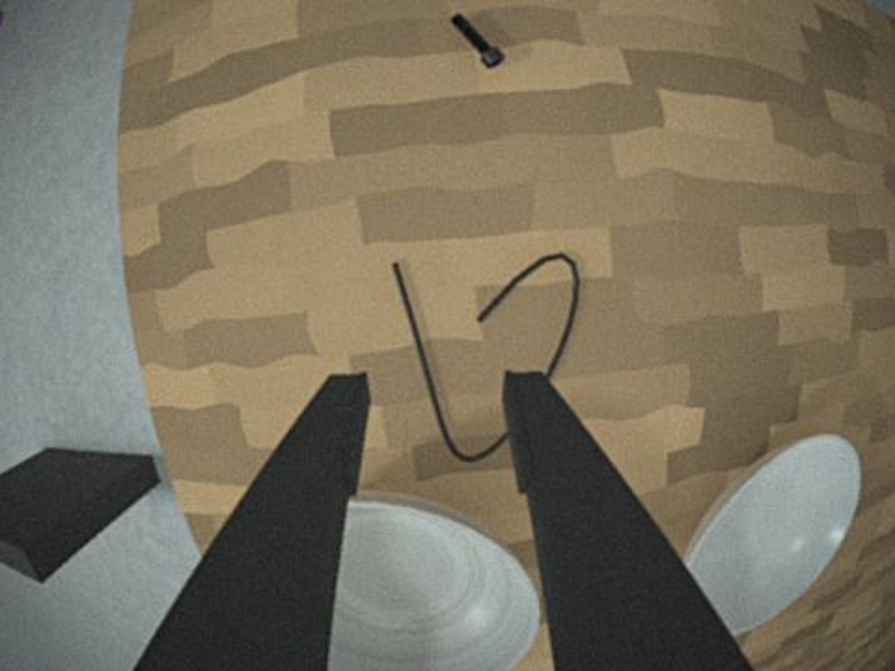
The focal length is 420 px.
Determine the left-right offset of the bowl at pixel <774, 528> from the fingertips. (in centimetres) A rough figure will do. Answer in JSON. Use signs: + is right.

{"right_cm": 27}

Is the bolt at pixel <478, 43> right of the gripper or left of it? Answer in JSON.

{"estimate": "right"}

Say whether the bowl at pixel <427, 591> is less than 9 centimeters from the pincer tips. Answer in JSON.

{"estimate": false}

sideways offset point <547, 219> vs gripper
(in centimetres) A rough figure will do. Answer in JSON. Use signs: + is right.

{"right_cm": 6}

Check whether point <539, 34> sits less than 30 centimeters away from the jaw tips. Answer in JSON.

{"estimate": true}

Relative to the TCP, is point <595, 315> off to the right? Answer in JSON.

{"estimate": true}

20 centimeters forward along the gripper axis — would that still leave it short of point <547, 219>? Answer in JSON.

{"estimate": false}

